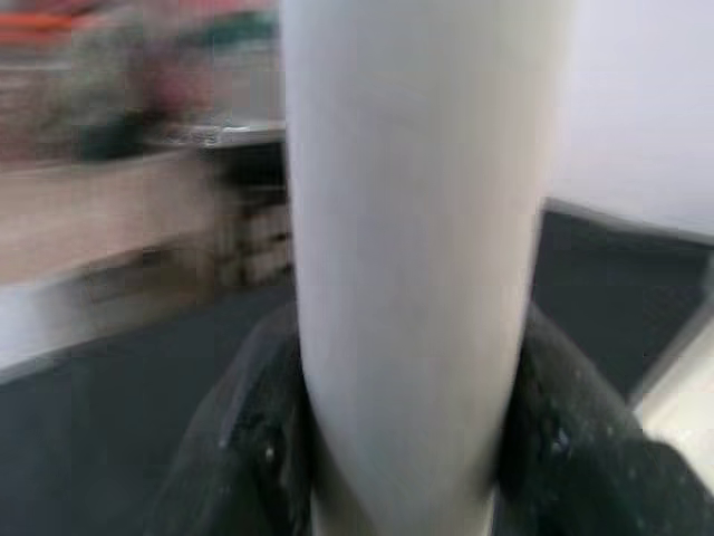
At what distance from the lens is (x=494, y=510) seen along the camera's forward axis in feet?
0.242

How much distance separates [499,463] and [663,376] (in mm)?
335

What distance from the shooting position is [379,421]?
2.38 inches

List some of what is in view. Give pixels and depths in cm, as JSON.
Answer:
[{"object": "leg", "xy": [413, 247], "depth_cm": 5.3}]

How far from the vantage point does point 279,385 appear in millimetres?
62

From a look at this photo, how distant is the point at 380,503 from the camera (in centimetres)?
6.5

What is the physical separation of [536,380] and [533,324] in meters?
0.012

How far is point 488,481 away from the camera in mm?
69

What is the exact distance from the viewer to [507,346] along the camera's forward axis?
0.060m

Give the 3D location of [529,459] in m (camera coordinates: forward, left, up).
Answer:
(0.062, -0.023, -0.027)

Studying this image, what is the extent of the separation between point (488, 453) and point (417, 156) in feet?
0.145

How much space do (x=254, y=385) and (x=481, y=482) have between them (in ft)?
0.121

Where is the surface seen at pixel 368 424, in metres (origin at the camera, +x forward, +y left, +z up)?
(0.061, -0.001, -0.022)

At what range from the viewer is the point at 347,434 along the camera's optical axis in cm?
6.3

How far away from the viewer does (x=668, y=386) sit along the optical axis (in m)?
0.315
